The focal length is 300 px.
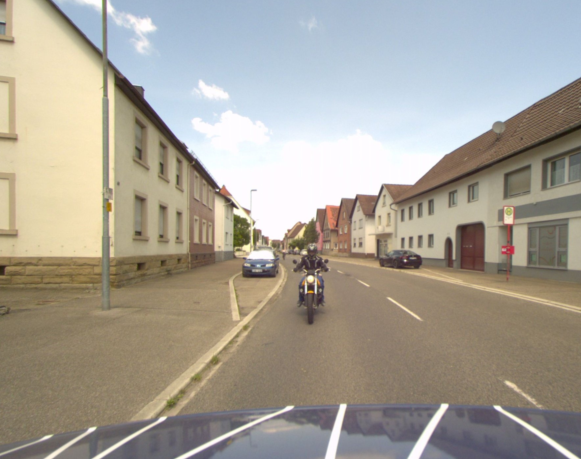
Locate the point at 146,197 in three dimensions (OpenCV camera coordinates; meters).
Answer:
(-5.65, -1.23, 13.75)

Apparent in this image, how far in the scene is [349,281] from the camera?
14.6 m

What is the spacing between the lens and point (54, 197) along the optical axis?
10906 mm

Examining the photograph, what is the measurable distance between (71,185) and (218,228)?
2294 cm

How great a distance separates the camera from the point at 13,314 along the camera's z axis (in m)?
8.17

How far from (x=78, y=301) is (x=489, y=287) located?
44.3 feet

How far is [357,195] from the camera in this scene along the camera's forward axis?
44.8 meters

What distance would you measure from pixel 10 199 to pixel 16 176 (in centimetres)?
72

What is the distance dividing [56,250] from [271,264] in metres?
8.43

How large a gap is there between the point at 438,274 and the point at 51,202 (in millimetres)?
16807

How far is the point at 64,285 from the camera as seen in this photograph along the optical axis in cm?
1074

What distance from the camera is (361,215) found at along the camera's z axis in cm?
4329

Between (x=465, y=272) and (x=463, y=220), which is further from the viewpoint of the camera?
(x=463, y=220)

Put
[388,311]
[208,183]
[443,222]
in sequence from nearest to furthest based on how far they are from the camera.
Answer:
[388,311] < [443,222] < [208,183]

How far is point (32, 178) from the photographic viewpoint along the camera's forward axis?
10.9 m

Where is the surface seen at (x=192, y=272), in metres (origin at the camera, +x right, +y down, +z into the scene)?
(-5.66, 2.68, 19.53)

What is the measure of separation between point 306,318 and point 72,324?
15.5 ft

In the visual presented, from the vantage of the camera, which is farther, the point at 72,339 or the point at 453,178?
the point at 453,178

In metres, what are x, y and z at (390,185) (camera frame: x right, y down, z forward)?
(11.66, -5.06, 33.28)

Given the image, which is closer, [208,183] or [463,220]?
[463,220]

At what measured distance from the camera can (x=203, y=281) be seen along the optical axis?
14.7 m

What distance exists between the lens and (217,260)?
33.6 m

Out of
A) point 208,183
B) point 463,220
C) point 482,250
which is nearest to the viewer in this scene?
point 482,250
